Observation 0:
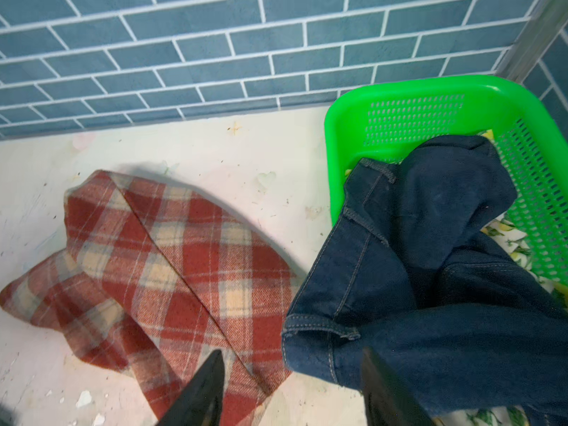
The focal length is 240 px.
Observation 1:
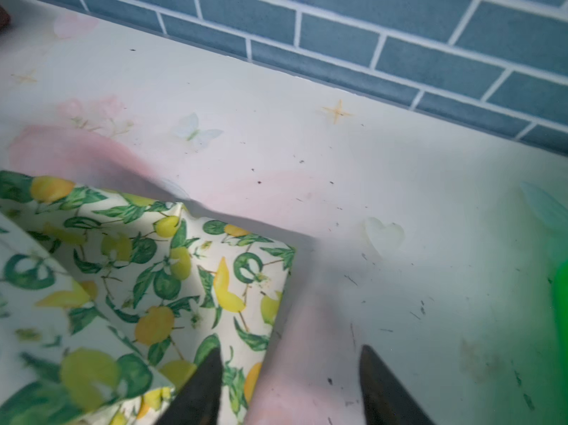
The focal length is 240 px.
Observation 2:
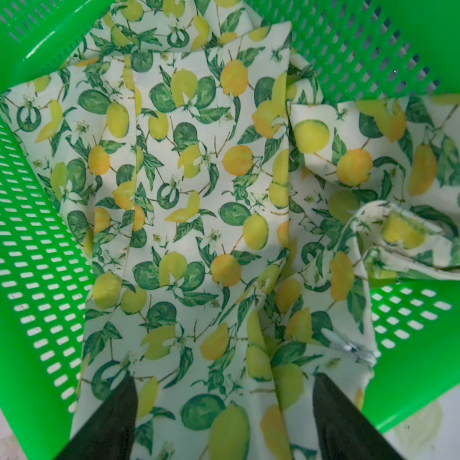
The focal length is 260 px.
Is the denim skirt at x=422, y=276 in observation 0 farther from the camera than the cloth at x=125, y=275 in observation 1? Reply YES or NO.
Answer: YES
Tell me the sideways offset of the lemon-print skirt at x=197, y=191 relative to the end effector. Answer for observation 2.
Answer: Left 1.5 centimeters
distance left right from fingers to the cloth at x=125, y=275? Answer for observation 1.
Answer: Left 11.4 centimeters
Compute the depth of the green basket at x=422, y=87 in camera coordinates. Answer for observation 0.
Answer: 33.9 centimeters
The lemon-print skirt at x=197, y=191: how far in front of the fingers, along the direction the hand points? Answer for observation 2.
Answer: 13.0 centimeters
